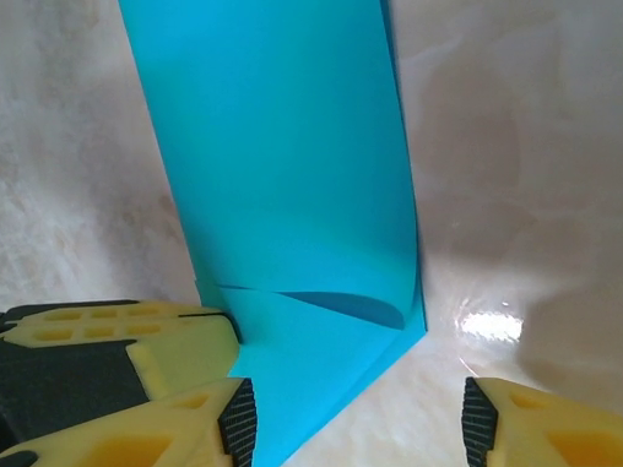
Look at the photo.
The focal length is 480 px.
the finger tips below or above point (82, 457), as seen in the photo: Above.
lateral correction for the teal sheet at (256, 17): Left.
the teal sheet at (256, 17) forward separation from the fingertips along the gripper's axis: 2 inches.
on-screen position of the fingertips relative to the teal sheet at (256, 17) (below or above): Below.
